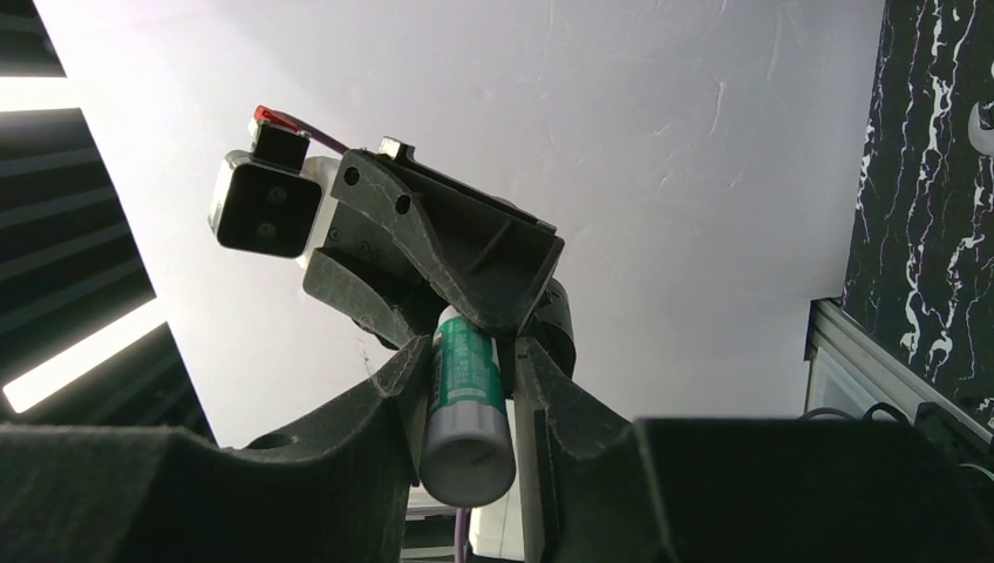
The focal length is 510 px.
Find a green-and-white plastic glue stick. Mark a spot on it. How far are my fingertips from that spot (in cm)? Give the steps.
Where the fingertips would meet: pixel (470, 347), depth ≈ 14.9 cm
Green-and-white plastic glue stick: pixel (465, 405), depth ≈ 12.1 cm
Ahead = object depth - fingertip depth = 12.1 - 14.9 = -2.8 cm
Right of the fingertips ≈ 0.0 cm
Down from the fingertips ≈ 1.1 cm
Straight-line distance = √(ahead² + right² + down²) = √((-2.8)² + 0.0² + 1.1²) = 3.0 cm
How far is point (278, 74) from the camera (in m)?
0.612
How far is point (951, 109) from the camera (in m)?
0.430
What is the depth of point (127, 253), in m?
2.107
